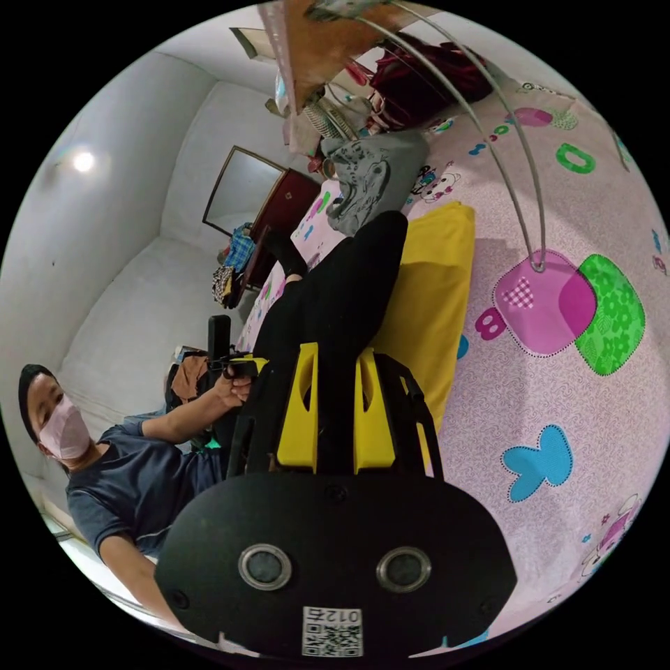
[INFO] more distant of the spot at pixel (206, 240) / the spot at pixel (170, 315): the spot at pixel (206, 240)
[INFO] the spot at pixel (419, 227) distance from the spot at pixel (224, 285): 2.9 metres
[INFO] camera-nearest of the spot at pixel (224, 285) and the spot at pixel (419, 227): the spot at pixel (419, 227)
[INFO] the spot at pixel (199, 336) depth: 2.9 metres
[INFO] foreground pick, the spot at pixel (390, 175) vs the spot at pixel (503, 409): the spot at pixel (503, 409)
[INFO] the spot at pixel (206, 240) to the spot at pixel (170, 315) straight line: 2.1 metres
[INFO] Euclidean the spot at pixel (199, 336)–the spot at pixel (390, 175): 3.5 metres
